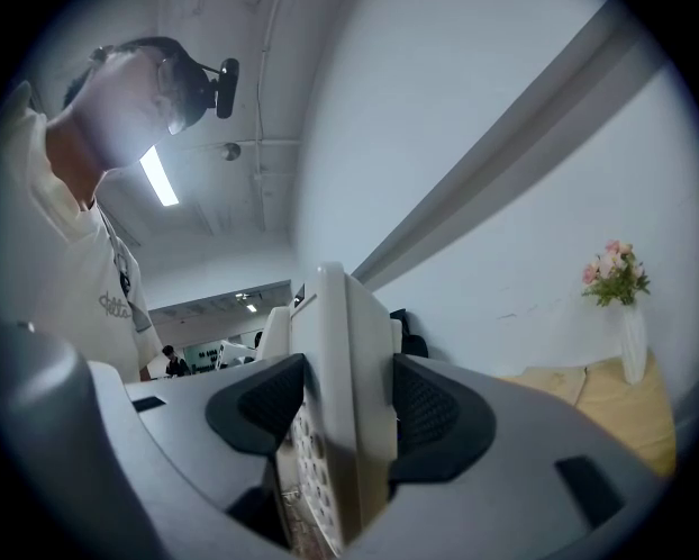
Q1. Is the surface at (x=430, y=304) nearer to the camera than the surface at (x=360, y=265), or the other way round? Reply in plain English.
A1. The surface at (x=430, y=304) is closer to the camera.

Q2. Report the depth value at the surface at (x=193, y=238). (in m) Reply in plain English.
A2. Close to 2.55m.

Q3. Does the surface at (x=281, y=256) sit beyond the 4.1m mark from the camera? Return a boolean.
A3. false

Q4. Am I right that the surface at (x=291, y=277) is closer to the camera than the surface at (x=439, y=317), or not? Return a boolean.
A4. false

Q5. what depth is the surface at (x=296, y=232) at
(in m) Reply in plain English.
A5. Somewhere near 2.59m.

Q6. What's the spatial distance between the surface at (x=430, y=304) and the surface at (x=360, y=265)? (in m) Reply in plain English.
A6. The distance is about 0.48m.

